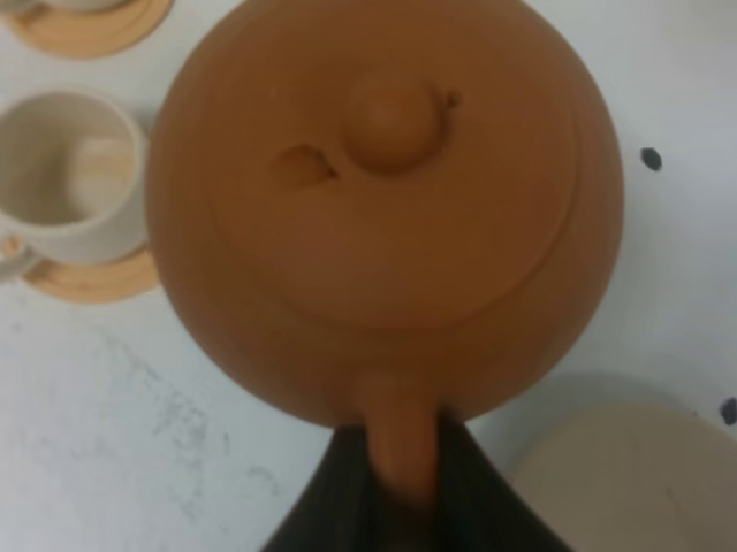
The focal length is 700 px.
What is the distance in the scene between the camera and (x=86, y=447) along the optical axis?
241 mm

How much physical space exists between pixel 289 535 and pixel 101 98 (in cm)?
19.2

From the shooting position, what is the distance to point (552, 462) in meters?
0.239

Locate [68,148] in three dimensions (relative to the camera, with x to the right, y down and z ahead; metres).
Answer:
(-0.109, -0.047, 0.256)

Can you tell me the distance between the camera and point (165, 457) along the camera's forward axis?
0.793 feet

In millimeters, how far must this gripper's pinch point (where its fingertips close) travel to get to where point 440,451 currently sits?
19

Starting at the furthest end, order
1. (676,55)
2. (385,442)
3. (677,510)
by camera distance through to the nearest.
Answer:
(676,55)
(677,510)
(385,442)

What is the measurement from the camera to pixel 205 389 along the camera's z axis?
0.249 m

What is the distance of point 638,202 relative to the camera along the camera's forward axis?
28.0cm

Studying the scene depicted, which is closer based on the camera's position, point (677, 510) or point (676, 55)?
point (677, 510)

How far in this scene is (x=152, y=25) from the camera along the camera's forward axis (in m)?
0.289

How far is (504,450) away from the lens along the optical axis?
24.9cm

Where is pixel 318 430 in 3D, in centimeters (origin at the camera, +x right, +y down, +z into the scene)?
(-1.9, 5.4, 24.8)

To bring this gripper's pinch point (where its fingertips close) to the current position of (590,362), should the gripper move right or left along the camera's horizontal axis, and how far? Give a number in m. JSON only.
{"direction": "right", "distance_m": 0.078}

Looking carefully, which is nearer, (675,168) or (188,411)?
(188,411)

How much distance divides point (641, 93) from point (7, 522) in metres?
0.288

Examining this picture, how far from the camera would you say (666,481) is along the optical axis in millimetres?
241

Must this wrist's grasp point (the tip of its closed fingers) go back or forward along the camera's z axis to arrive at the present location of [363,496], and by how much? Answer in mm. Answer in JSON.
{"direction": "back", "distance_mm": 27}

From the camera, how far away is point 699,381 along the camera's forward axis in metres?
0.260

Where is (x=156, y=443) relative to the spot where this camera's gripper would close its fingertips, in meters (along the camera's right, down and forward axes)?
(-0.076, 0.027, 0.123)

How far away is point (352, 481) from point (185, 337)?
171 mm

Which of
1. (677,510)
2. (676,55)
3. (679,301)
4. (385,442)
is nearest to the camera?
(385,442)

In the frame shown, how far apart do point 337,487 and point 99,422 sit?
17.6 centimetres

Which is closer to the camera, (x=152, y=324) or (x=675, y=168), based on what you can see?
(x=152, y=324)

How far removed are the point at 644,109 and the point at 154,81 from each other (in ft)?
0.656

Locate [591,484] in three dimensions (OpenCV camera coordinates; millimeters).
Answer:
(74, 70, 239)

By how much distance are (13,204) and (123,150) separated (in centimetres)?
4.0
